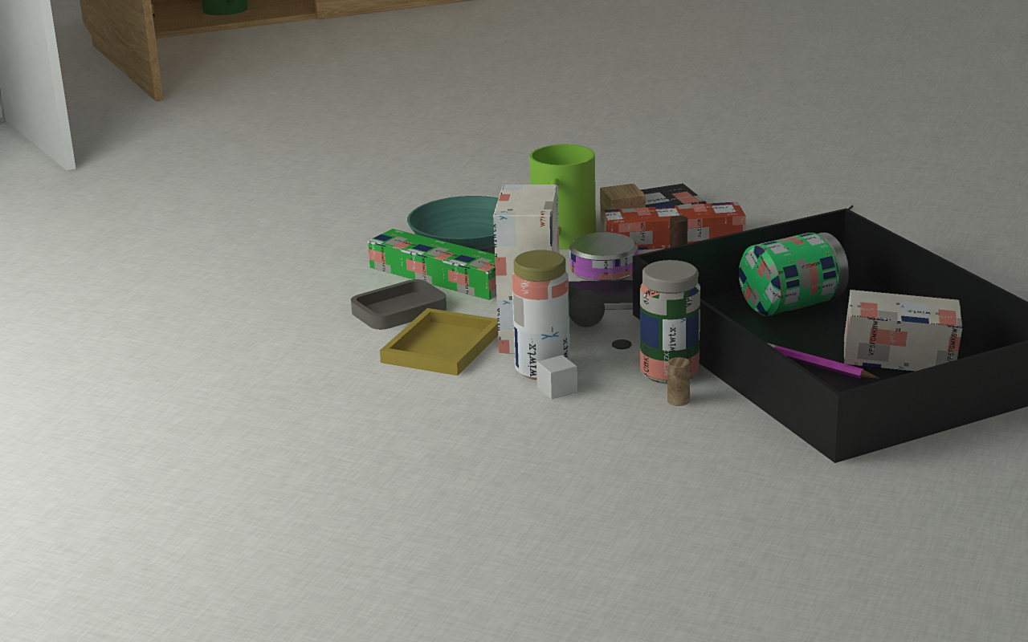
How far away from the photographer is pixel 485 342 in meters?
1.875

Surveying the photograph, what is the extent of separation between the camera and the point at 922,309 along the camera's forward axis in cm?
176.8

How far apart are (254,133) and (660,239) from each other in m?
0.797

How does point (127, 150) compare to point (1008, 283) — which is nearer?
point (1008, 283)

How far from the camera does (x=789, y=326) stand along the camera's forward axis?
6.220 feet

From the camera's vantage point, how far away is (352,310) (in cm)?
197.2

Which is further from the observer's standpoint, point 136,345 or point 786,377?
point 136,345

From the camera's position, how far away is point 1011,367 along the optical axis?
1676 mm

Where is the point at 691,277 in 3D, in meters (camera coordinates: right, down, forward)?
(0.186, -0.046, 1.736)

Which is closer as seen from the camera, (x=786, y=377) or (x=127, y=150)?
(x=786, y=377)

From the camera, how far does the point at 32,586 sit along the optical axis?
146.8 centimetres

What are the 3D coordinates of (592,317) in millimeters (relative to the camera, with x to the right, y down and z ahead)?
(90, -4, 1897)

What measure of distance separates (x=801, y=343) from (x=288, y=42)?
1550mm

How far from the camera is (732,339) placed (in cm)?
174.5

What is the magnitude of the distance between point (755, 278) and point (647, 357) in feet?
0.688

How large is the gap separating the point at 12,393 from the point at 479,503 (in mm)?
579

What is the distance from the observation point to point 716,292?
1.982 meters
